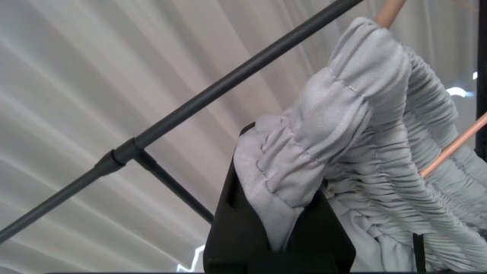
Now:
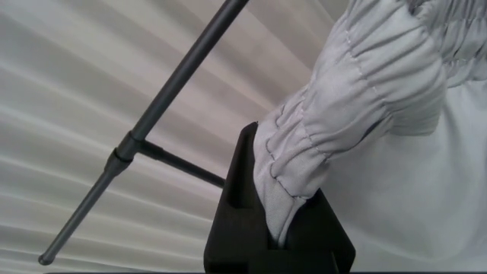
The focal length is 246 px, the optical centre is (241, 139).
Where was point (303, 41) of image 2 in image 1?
[289, 98]
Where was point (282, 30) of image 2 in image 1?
[274, 83]
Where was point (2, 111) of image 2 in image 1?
out of view
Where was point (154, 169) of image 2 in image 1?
[116, 179]
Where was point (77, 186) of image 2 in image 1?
[27, 177]
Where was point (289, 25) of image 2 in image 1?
[281, 81]
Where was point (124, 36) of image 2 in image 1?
[134, 48]
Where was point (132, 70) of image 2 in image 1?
[130, 79]
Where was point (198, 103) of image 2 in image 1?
[181, 126]
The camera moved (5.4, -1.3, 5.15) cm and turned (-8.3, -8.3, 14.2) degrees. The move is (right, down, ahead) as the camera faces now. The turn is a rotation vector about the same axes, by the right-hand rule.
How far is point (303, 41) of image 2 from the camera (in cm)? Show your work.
In image 1: (289, 98)
Lens distortion: small
Corrected for the turn = (289, 98) rotated by (8.3, 8.3, -14.2) degrees = (312, 42)
Shift in x = 312 - 303 = 9 px, too small to triangulate
Depth by eye ~ 107.9 cm
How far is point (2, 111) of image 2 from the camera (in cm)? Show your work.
In image 1: out of view, so can't triangulate
Depth by eye ~ 84.2 cm
